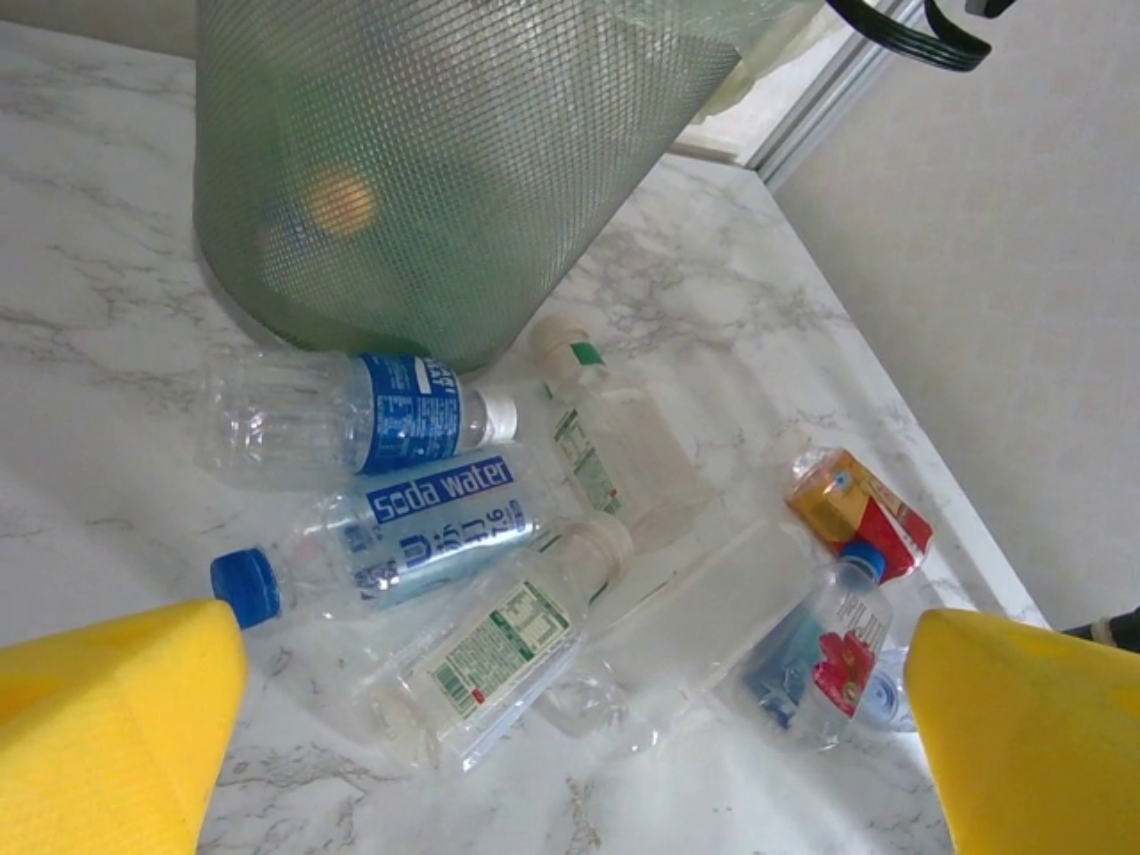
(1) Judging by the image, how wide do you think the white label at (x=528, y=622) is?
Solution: approximately 3 cm
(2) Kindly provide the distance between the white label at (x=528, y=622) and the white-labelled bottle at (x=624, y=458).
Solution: approximately 13 cm
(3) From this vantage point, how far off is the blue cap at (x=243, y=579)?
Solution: approximately 28 cm
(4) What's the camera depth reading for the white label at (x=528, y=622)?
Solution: approximately 32 cm
